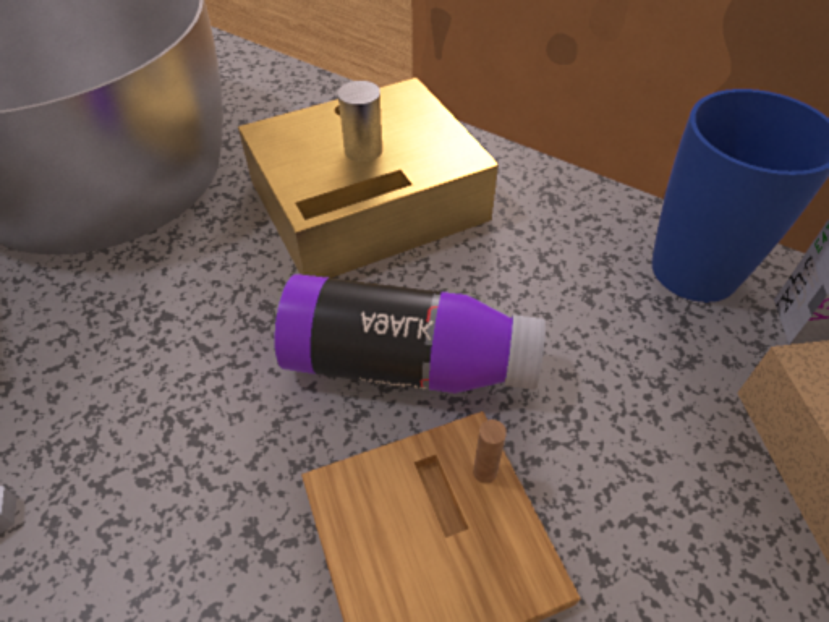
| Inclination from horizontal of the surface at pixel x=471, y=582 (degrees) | 0° |
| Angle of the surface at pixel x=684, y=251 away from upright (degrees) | 7° |
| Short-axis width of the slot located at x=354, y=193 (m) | 0.014m |
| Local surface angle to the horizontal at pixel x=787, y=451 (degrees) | 90° |
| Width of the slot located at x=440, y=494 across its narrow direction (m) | 0.010m |
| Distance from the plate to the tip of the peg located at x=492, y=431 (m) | 0.033m |
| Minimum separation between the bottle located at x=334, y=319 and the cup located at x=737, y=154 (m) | 0.078m |
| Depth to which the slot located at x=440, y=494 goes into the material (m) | 0.007m |
